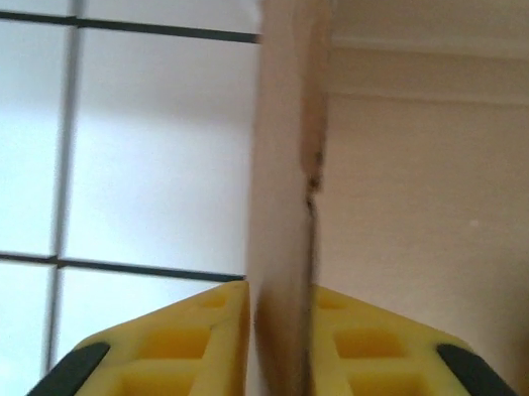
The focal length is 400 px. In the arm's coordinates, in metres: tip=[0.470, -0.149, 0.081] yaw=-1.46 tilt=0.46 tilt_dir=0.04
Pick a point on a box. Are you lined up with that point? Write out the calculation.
Box: pixel (421, 183)
Spot straight below the gripper: (264, 240)
Gap right in the image ≈ 0.065 m
Gap up in the image ≈ 0.023 m
Image right, in the arm's axes = (cos(yaw), sin(yaw)) = (cos(-1.46), sin(-1.46)) = (0.111, -0.994)
Image up, in the arm's axes = (-sin(yaw), cos(yaw)) = (0.994, 0.111)
Move = gap right × image right + gap up × image up = 0.065 × (0.111, -0.994) + 0.023 × (0.994, 0.111) = (0.030, -0.062) m
New position = tip + move = (0.470, -0.149) + (0.030, -0.062) = (0.500, -0.211) m
Length of the move = √(0.030² + (-0.062)²) = 0.069 m
Lined up (within 0.02 m)? 0.069 ≥ 0.02, so no
